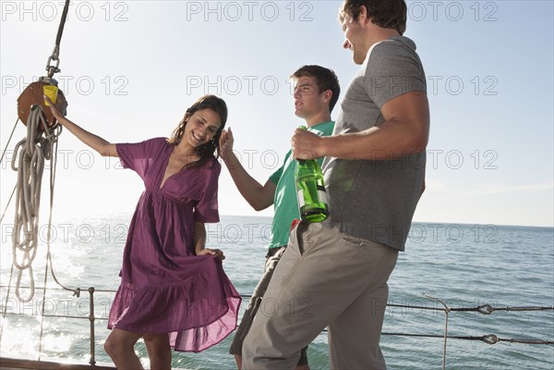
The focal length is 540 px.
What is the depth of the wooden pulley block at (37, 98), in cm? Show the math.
Opposite edges: (49, 82), (49, 127)
Actual size ≈ 19.4 cm
Size in pixels = 127 - 82 = 45 px
Distance from the camera = focal length × actual size / size in pixels = 540 × 19.4 / 45 = 232.8 cm
